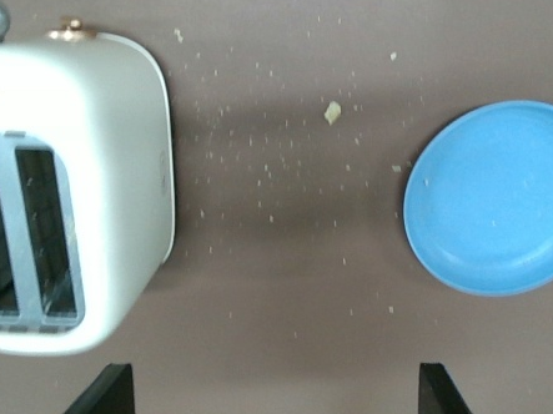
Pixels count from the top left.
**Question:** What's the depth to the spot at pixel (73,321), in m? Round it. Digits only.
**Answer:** 0.36

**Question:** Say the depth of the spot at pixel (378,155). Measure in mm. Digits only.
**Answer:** 466

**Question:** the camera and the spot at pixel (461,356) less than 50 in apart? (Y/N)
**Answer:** Y

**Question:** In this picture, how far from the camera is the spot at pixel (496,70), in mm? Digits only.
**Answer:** 430

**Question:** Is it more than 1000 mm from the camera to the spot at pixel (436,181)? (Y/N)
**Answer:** N

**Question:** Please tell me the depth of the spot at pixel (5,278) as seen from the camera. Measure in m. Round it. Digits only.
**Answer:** 0.39

